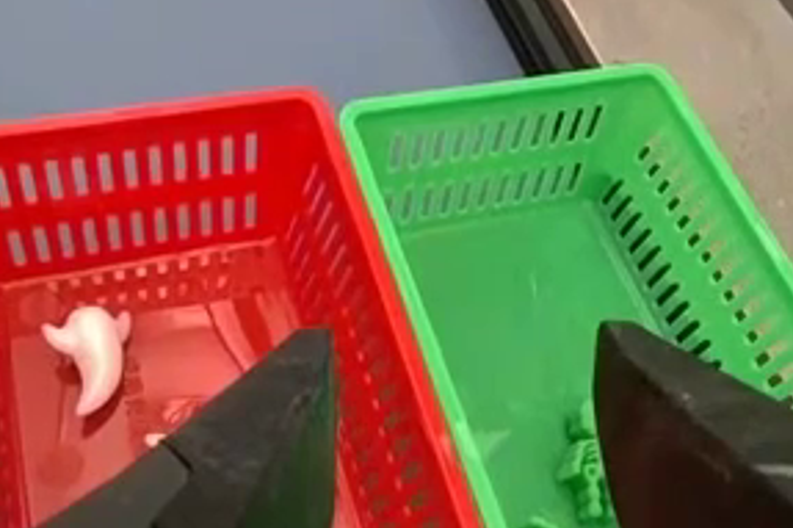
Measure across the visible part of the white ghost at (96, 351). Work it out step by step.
True size ~ 2.6 cm
Endpoints: (78, 307), (113, 391)
Apparent size = sqrt((113 - 78)**2 + (391 - 307)**2) = 91 px
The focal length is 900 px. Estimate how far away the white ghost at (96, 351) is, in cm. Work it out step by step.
Distance from the camera = focal length * true size / apparent size = 900 * 2.6 / 91 = 25.7 cm
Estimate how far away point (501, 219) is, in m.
0.314
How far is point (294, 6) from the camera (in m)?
0.366
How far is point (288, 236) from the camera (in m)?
0.285
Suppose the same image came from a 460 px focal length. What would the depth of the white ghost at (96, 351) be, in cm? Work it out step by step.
Distance from the camera = focal length * true size / apparent size = 460 * 2.6 / 91 = 13.1 cm
